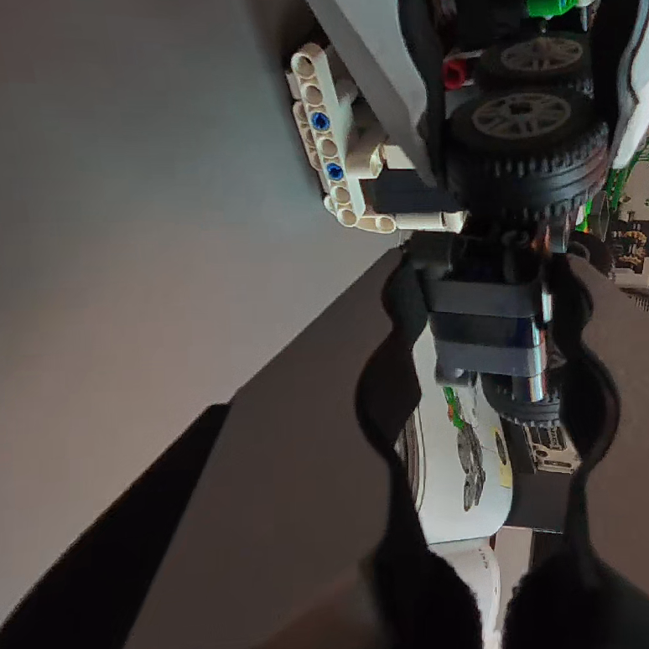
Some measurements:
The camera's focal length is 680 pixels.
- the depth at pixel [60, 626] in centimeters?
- 7.4 cm from the camera.
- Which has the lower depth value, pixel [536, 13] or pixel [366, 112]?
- pixel [536, 13]
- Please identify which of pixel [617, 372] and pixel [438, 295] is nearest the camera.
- Pixel [617, 372] is nearer the lens.
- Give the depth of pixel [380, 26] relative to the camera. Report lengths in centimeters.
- 10.5 cm or so.
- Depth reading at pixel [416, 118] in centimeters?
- Somewhere near 11.7 cm.
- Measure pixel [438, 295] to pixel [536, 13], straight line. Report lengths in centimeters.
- Looks like 8.0 cm.
